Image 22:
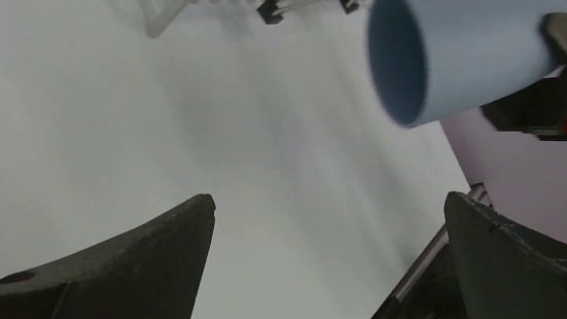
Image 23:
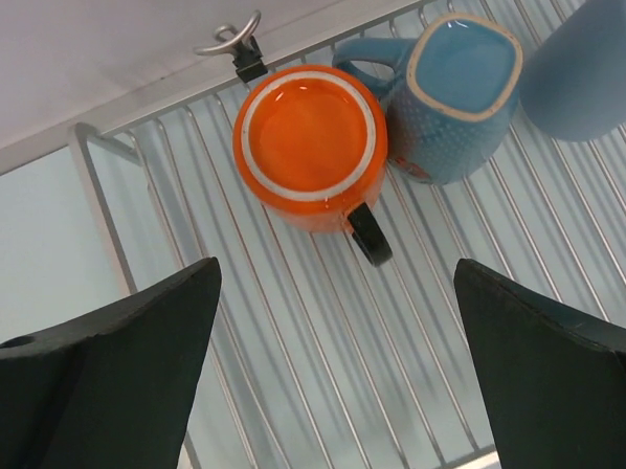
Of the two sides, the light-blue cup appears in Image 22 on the right.
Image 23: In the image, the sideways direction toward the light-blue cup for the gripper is right.
